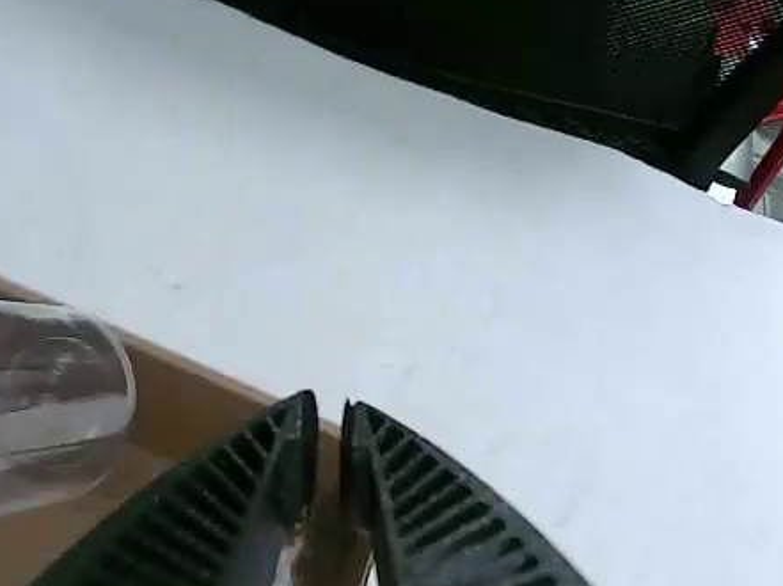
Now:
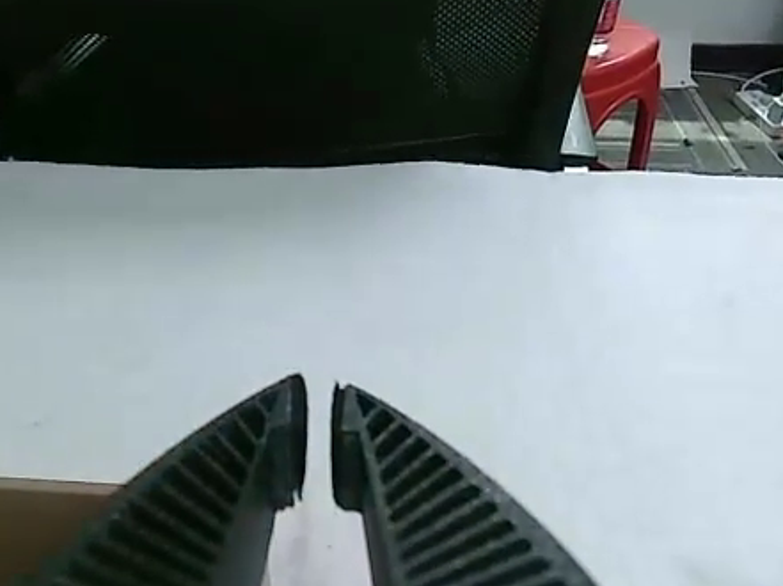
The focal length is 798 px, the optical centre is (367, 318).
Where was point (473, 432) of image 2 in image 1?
[576, 445]
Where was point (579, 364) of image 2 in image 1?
[696, 413]
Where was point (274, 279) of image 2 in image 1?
[421, 216]
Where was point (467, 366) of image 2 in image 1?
[587, 375]
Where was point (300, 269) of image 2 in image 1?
[450, 214]
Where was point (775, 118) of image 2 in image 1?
out of view
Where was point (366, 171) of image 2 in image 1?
[537, 130]
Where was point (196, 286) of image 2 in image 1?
[345, 196]
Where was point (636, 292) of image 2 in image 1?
[771, 357]
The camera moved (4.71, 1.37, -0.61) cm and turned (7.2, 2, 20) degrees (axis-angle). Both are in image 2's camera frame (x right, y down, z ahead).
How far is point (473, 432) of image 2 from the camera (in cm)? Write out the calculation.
In image 1: (576, 445)
Lens distortion: small
Without the rotation = (576, 445) rotated by (-7.2, -2, -20) degrees = (600, 470)
Disparity in x = 600 - 473 = 127 px
Pixels from centre = 600 - 367 = 233 px
Depth = (focal length * move right - pixels from centre * move ahead) / disparity = (798 * 4.71 - 233 * (-0.61)) / 127 = (3758.58 - (-142.13)) / 127 = 3900.71 / 127 = 30.7 cm
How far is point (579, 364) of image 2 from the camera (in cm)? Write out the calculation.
In image 1: (696, 413)
Lens distortion: small
Without the rotation = (696, 413) rotated by (-7.2, -2, -20) degrees = (698, 398)
Disparity in x = 698 - 579 = 119 px
Pixels from centre = 698 - 367 = 331 px
Depth = (focal length * move right - pixels from centre * move ahead) / disparity = (798 * 4.71 - 331 * (-0.61)) / 119 = (3758.58 - (-201.91)) / 119 = 3960.49 / 119 = 33.3 cm
